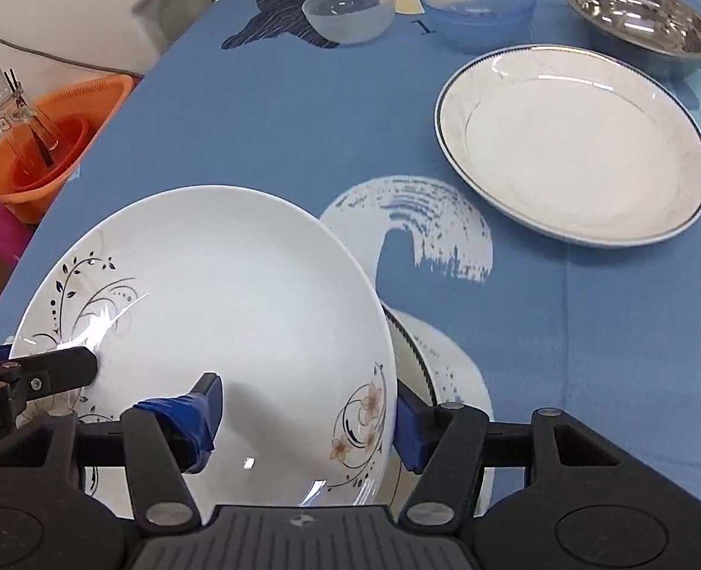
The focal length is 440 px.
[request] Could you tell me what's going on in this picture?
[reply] A black gripper with blue wrapping on its fingers is at a floral white plate, which overlaps another dish beneath it. More tableware sits on a blue patterned tablecloth, and an orange tub stands off to the left.
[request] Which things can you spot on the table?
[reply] There are white plates, a shiny metal bowl, a translucent whitish bowl and a translucent blue container.
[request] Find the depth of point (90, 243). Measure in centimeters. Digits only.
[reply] 16.9
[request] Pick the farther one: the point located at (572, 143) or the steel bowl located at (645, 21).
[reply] steel bowl
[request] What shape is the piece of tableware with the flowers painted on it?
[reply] It is round.
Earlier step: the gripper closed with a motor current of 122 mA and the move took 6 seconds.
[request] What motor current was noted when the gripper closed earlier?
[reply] The motor current was 122 mA.
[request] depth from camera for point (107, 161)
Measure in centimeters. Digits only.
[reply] 36.2
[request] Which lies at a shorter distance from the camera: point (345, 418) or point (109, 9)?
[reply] point (345, 418)
